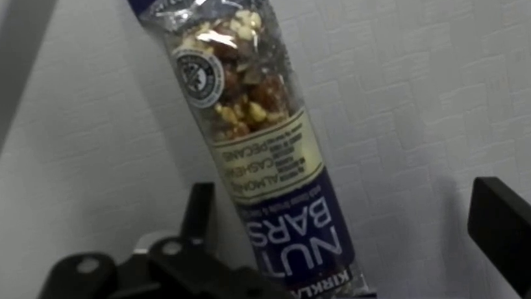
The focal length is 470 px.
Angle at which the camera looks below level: 70°
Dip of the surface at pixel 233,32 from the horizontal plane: 18°
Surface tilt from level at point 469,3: 1°
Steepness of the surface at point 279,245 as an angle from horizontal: 4°
